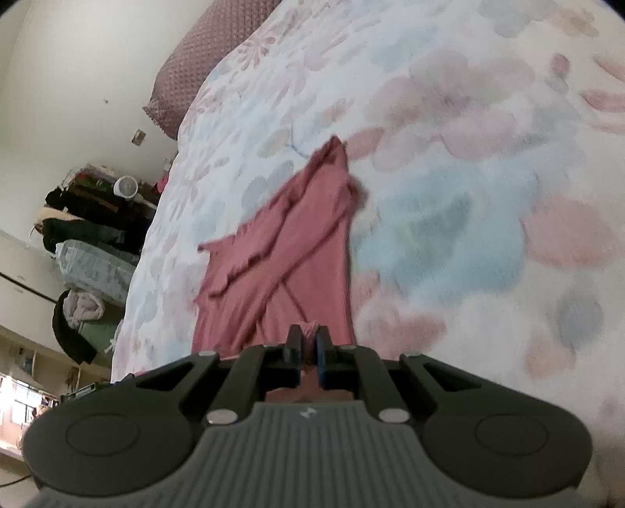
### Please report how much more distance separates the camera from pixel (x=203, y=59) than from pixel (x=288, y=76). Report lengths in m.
0.80 metres

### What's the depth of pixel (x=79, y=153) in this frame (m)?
2.24 metres

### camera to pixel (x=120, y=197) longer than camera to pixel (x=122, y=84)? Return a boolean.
true

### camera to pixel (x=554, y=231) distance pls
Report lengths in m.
0.18 metres

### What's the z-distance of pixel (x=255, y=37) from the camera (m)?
1.34 metres

